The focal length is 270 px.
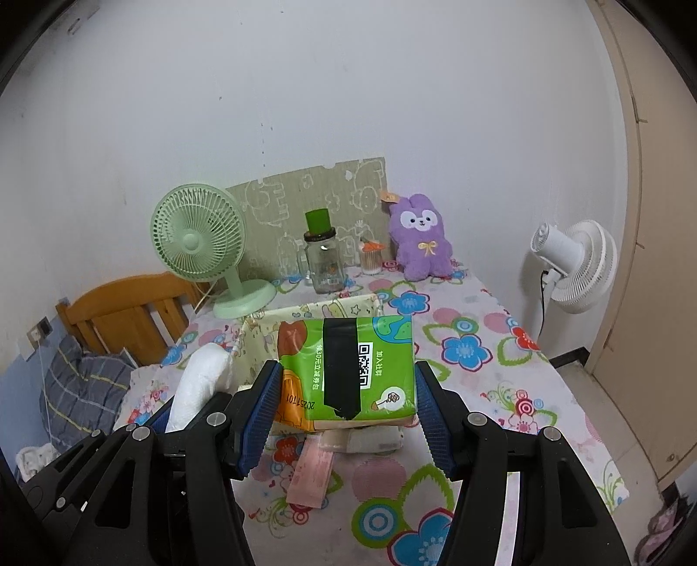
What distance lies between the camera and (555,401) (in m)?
0.252

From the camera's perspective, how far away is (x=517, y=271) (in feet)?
2.499

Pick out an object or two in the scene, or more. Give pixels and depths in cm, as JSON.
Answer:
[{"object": "flowery counter", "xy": [488, 362], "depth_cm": 34.6}, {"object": "green tissue pack", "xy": [349, 366], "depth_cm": 11.7}]

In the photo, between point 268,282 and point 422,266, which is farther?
point 268,282

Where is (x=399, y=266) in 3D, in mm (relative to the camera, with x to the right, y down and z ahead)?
(135, -82, 679)

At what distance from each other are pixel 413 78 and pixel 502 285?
684 millimetres

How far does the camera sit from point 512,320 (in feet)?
1.350

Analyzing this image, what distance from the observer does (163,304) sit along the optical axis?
0.729 meters

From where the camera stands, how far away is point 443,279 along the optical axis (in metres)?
0.580

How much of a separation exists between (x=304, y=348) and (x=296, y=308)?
0.836ft

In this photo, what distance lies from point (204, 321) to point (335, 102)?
0.625 metres

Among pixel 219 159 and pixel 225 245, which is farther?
pixel 219 159

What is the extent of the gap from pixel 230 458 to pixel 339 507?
22.4cm

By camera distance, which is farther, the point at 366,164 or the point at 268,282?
the point at 268,282

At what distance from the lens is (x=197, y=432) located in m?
0.065

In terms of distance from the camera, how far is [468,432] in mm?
68

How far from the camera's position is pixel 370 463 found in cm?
25.3

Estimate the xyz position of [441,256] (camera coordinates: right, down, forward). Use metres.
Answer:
(0.214, -0.095, 0.576)
